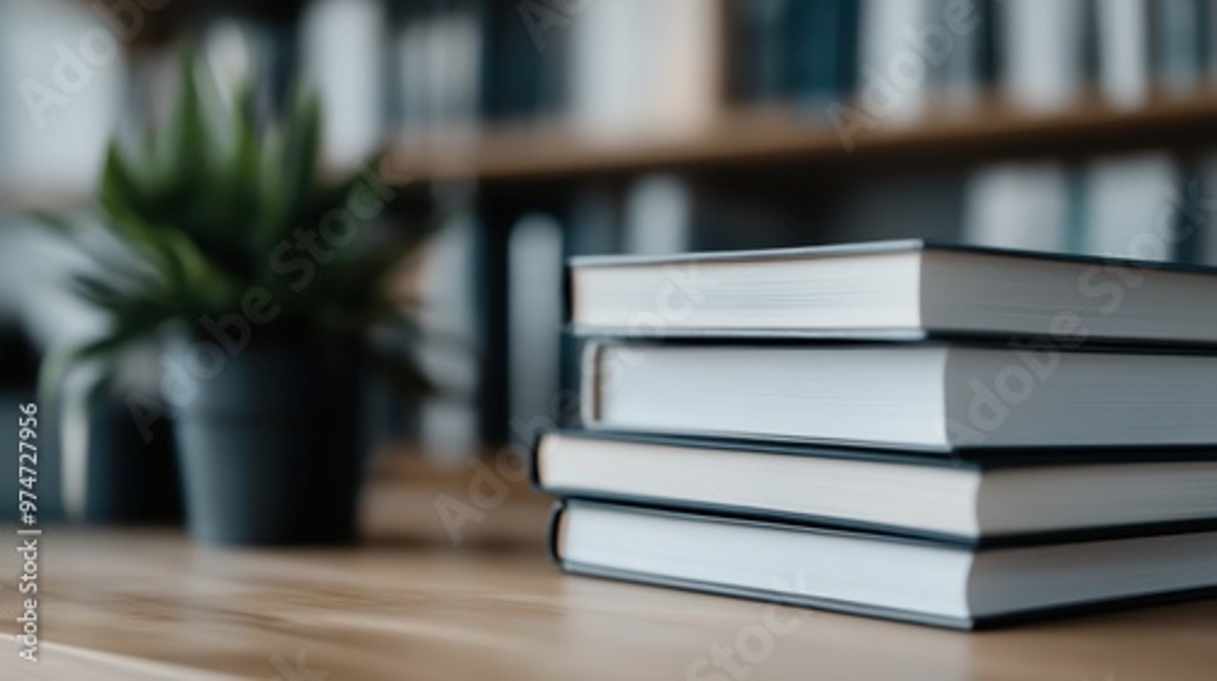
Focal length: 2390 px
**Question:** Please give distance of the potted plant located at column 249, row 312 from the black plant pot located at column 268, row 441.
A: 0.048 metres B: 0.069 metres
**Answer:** B

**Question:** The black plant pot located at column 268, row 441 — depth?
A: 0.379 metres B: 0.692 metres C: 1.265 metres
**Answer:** C

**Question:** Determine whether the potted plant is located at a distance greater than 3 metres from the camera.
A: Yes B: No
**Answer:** B

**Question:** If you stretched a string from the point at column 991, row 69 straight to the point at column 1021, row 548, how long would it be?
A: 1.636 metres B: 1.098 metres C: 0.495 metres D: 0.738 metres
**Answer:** D

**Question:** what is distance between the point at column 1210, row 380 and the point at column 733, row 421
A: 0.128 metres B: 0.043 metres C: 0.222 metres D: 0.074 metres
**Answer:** C

